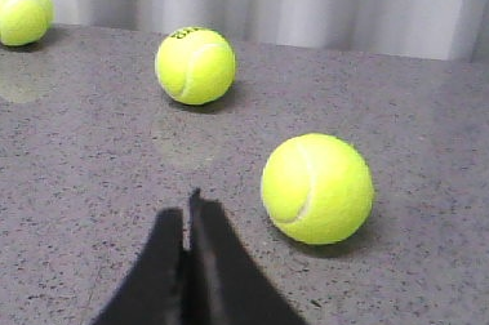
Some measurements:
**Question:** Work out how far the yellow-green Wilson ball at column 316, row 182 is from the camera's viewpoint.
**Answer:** around 36.5 cm

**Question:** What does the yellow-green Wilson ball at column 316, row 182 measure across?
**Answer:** around 6.5 cm

